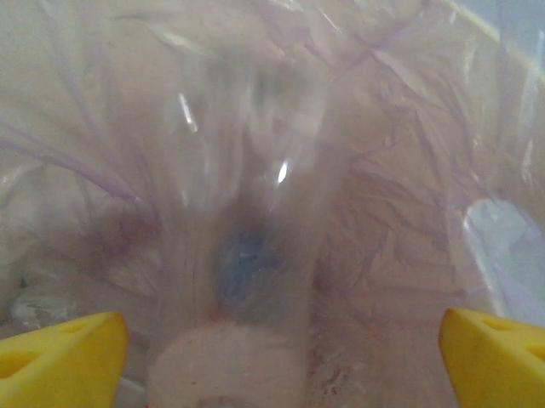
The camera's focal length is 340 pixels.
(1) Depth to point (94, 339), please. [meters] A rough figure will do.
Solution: 0.08 m
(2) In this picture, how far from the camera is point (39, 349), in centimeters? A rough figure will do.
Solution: 7 cm
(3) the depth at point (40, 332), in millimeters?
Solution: 77 mm
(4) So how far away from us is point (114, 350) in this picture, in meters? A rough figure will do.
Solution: 0.09 m
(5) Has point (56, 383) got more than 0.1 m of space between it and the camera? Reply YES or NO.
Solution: NO
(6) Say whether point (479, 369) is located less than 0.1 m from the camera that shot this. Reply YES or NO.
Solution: YES
